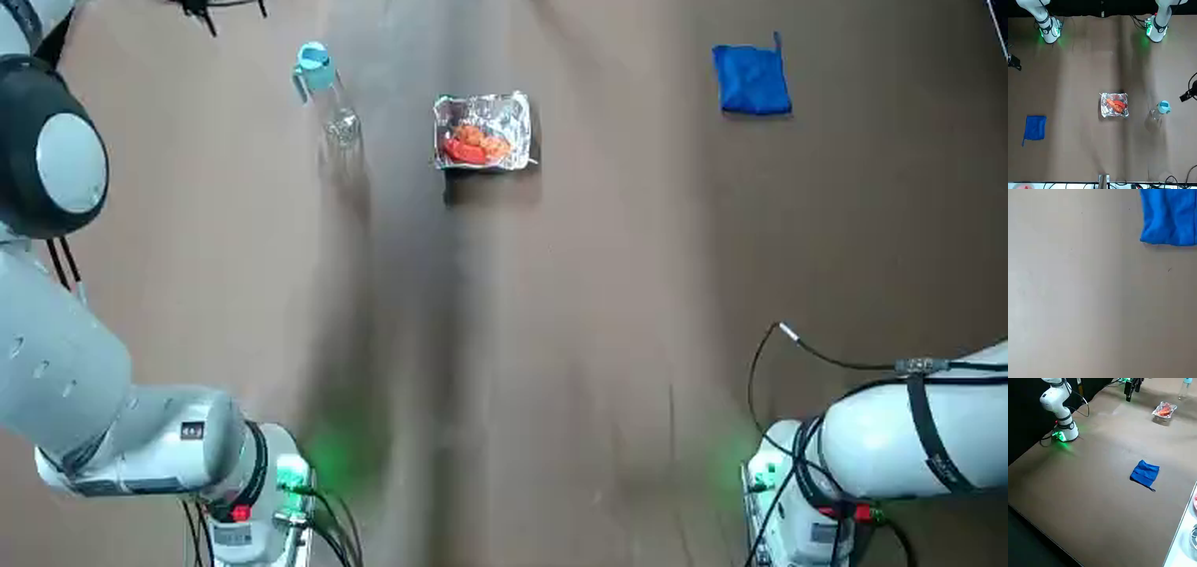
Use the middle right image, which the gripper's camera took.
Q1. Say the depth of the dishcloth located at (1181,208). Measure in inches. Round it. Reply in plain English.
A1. Close to 21 in.

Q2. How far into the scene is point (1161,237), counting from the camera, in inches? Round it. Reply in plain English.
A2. Point (1161,237) sits about 21 in away.

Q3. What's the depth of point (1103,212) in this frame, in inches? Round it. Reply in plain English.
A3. 22 in.

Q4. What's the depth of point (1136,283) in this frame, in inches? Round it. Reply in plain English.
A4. I'd estimate 23 in.

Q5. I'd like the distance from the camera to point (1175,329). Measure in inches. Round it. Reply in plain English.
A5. Close to 23 in.

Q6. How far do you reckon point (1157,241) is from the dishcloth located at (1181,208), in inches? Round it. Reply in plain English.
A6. 3 in or so.

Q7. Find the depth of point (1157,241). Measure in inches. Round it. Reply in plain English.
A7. About 21 in.

